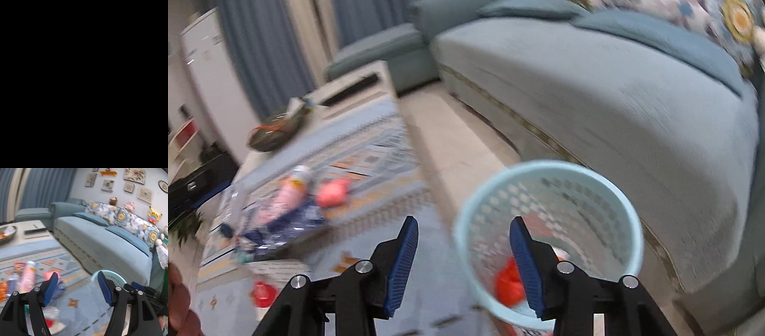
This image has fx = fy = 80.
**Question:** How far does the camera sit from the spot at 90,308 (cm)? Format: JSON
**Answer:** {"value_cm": 22.8}

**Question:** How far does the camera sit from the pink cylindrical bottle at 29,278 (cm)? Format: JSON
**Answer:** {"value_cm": 21.1}

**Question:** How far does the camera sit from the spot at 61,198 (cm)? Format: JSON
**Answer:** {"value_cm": 204.9}

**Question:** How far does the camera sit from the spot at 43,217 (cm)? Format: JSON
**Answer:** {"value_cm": 121.9}

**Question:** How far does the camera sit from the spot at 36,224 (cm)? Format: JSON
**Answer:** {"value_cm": 76.6}

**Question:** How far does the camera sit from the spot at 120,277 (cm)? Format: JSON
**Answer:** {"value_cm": 49.5}

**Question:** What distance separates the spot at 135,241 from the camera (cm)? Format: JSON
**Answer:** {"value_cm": 81.2}

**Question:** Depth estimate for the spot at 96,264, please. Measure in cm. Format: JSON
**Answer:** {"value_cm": 78.3}

